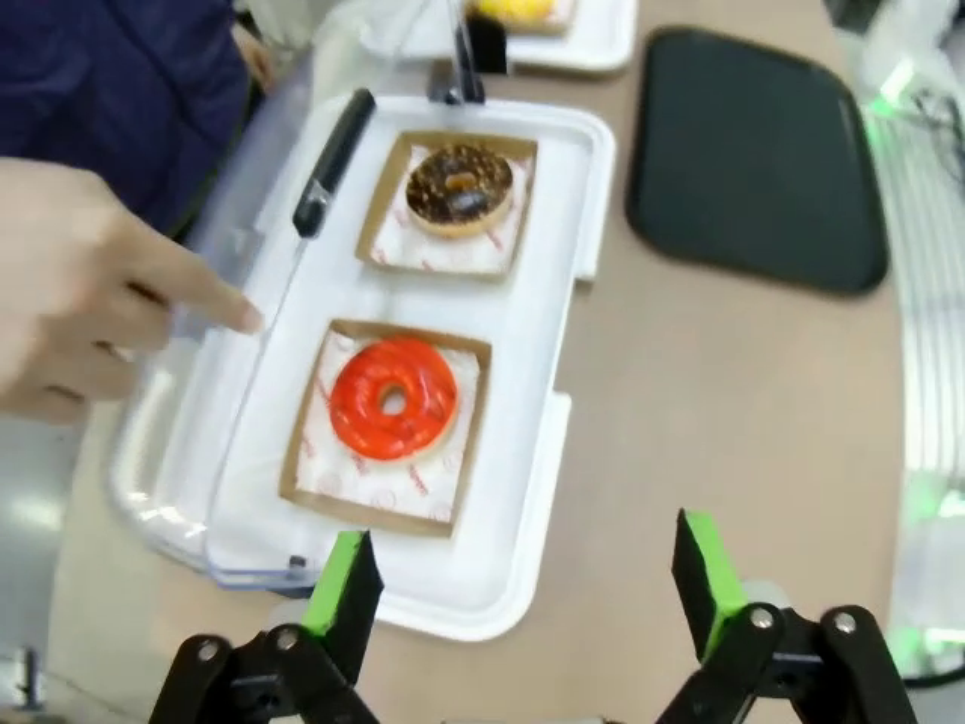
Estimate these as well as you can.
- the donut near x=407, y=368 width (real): 93 millimeters.
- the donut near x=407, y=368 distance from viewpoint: 379 millimeters.
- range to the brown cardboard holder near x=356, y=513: 375 millimeters.
